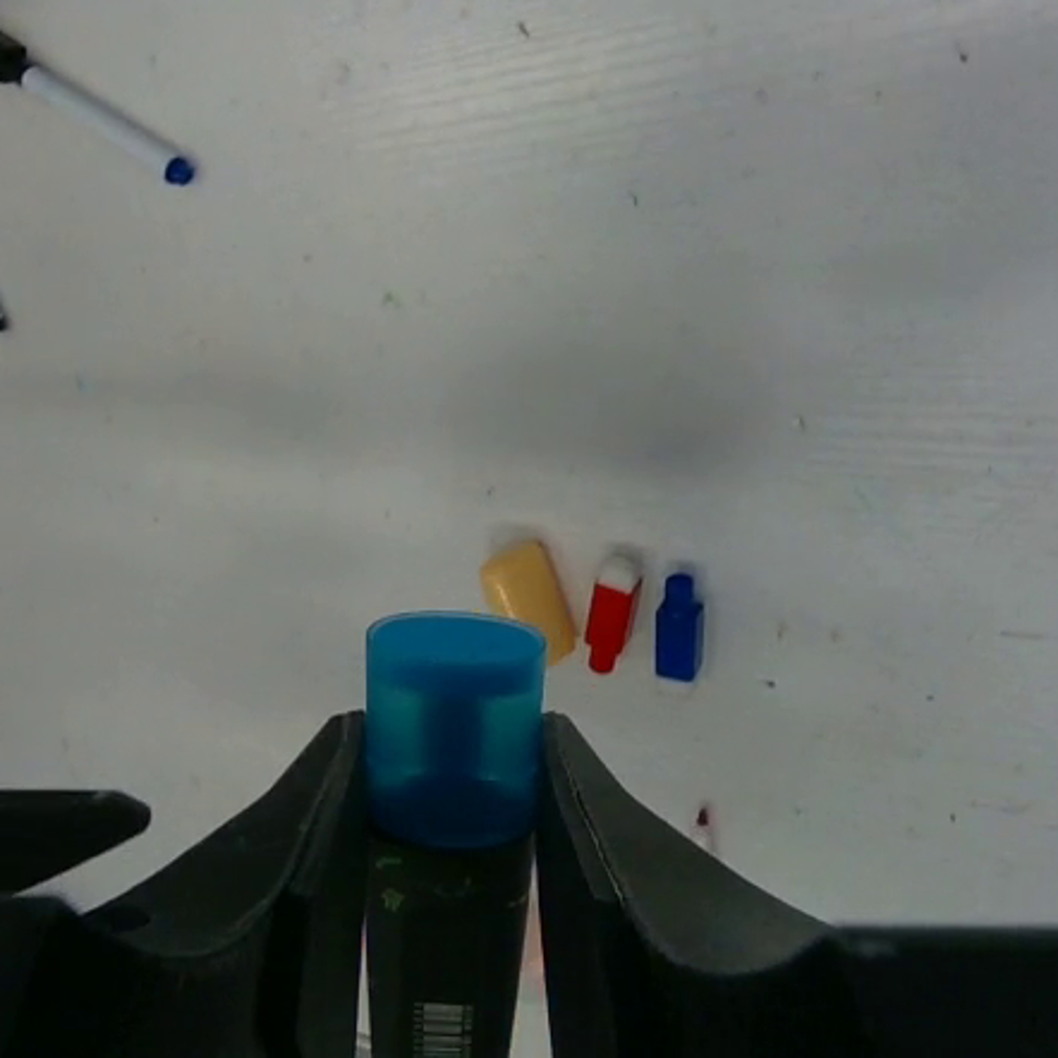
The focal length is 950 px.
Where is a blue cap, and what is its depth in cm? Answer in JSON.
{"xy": [455, 678], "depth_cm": 12.9}
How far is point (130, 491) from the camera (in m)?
0.397
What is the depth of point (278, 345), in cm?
33.0
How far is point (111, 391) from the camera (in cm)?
37.8
